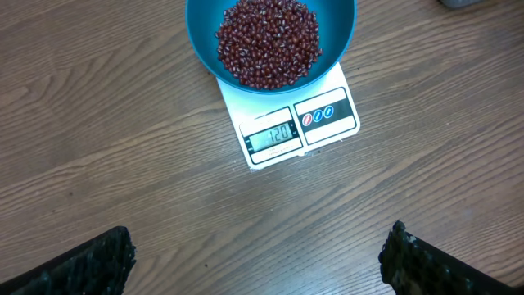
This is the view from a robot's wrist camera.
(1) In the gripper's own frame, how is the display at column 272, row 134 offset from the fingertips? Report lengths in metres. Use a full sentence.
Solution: Shift 0.012 m to the right, 0.061 m down and 0.241 m forward.
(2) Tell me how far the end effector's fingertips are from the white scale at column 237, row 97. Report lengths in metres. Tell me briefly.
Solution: About 0.263 m.
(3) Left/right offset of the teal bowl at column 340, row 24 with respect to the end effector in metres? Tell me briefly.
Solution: Approximately 0.084 m to the right.
